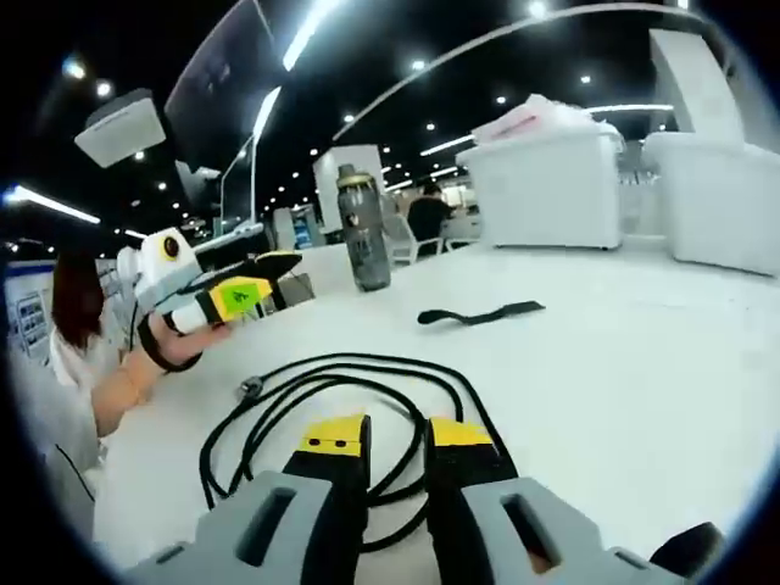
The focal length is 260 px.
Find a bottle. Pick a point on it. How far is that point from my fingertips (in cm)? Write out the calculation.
Where the fingertips would meet: at (424, 398), depth ≈ 12.8 cm
Bottle: at (358, 195), depth ≈ 43.3 cm
Forward = object depth - fingertip depth = 43.3 - 12.8 = 30.5 cm
Right of the fingertips ≈ -9.0 cm
Down from the fingertips ≈ -23.0 cm
Total distance = √(forward² + right² + down²) = √(30.5² + (-9.0)² + (-23.0)²) = 39.2 cm
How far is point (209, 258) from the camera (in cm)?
44.9
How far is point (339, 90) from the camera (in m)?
2.606
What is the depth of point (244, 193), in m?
0.508
